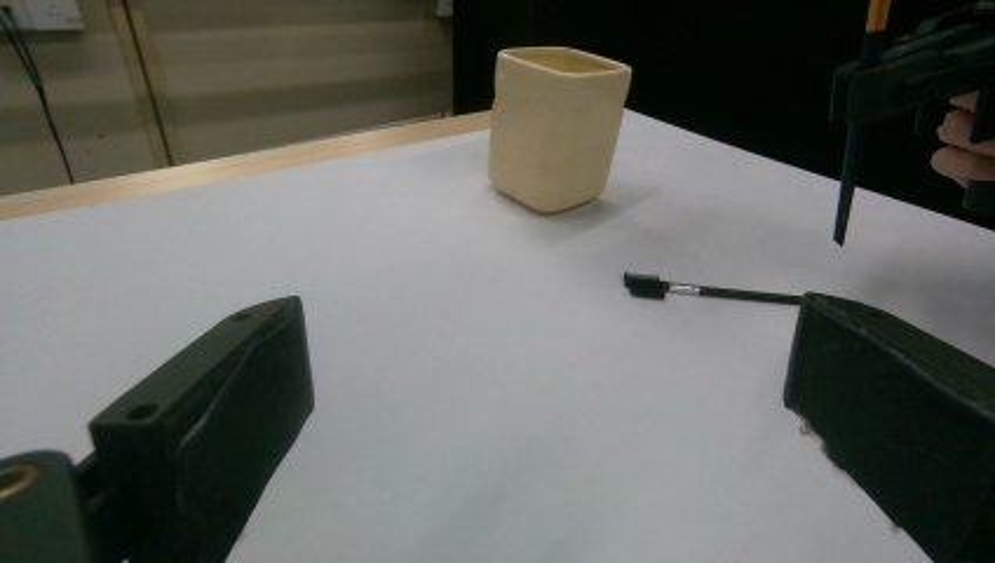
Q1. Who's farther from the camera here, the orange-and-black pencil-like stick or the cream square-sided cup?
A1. The cream square-sided cup

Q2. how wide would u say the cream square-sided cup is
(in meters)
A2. 0.101 m

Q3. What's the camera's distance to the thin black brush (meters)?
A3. 0.337 m

